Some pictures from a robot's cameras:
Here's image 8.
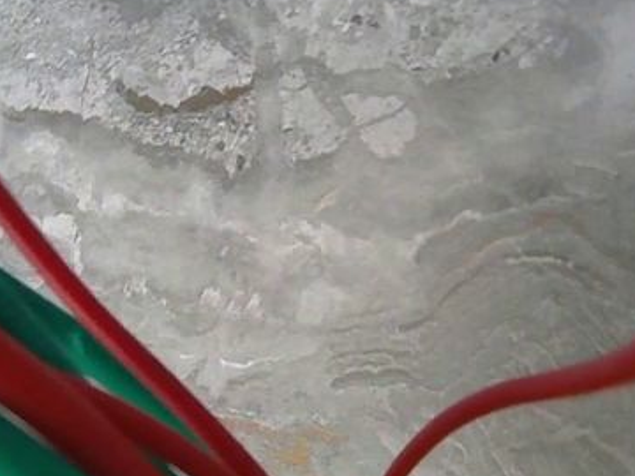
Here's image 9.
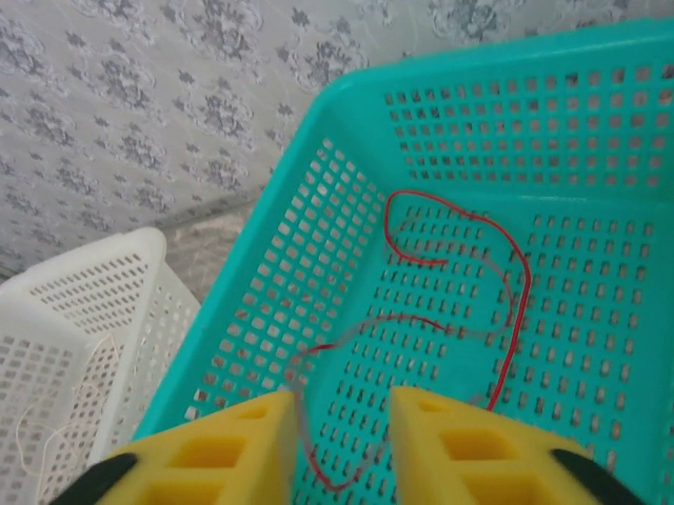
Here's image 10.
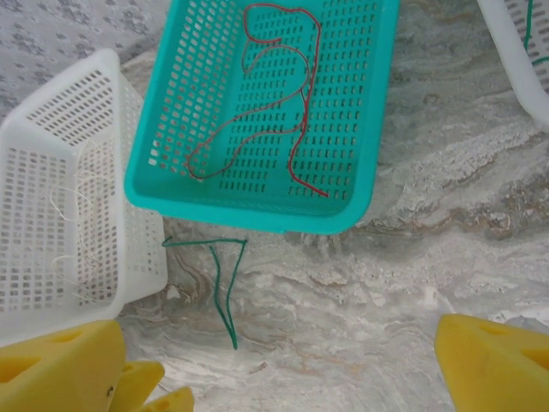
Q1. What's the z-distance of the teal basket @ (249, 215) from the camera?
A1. 279 millimetres

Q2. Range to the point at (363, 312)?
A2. 322 millimetres

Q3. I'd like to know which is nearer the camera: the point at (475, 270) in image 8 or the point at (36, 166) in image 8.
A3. the point at (475, 270) in image 8

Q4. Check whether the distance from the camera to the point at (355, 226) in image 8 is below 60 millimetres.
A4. no

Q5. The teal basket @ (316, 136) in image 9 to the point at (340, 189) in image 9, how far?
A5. 44 millimetres

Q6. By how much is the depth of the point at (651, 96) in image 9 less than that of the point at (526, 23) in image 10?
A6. 98 millimetres

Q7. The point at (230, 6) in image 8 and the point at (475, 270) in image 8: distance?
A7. 80 millimetres

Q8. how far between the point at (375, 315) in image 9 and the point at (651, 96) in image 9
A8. 210 millimetres

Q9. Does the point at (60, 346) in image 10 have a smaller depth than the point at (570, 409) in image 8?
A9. yes

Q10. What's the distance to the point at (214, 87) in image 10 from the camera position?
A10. 433 millimetres

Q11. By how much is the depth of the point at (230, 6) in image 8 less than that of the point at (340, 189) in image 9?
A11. 159 millimetres

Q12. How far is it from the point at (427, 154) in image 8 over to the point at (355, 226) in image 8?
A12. 20 millimetres

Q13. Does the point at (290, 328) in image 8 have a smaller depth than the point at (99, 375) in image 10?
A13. no

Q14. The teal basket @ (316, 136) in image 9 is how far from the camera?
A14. 294 millimetres

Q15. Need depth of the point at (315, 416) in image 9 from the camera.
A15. 290 millimetres

